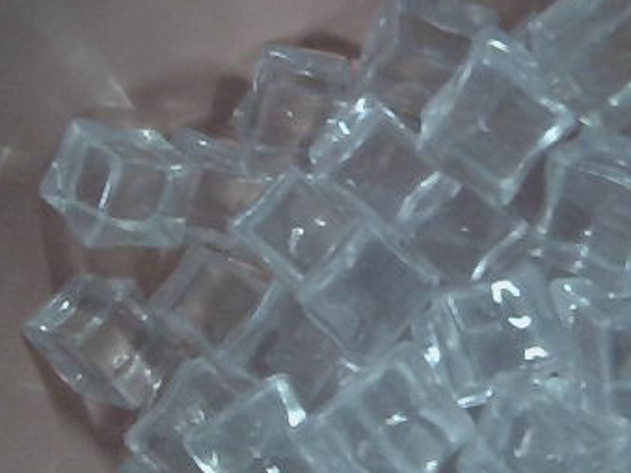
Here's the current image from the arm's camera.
(1) Is the ice at (x=120, y=187)'s width under 2 inches?
Solution: Yep
